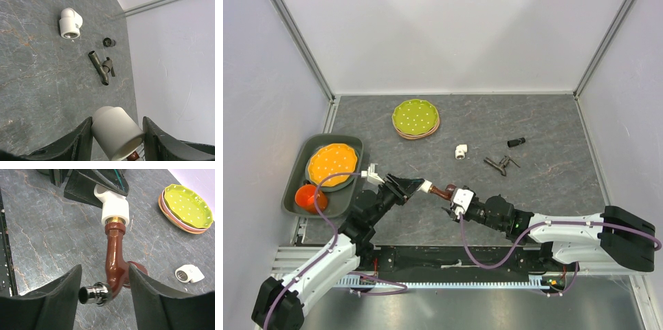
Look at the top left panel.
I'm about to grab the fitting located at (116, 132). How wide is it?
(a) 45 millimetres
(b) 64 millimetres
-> a
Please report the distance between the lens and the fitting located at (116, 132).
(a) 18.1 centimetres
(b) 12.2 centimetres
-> b
